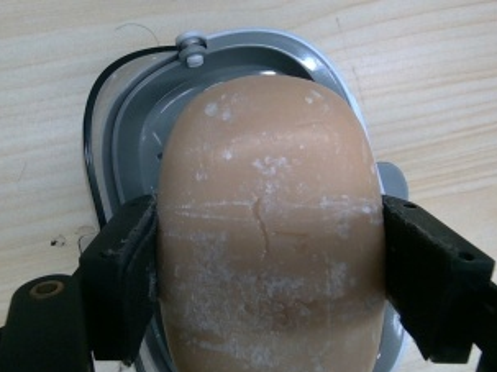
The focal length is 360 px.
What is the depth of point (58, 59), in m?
0.155
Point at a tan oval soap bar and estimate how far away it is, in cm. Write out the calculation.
Position in the image: (271, 218)
Opposite edges: (159, 234), (383, 234)
Apparent span = 383 - 159 = 224 px
Actual span: about 5.4 cm
Depth = focal length * actual span / apparent span = 360 * 5.4 / 224 = 8.7 cm
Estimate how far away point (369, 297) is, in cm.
8.4
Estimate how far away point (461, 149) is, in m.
0.178
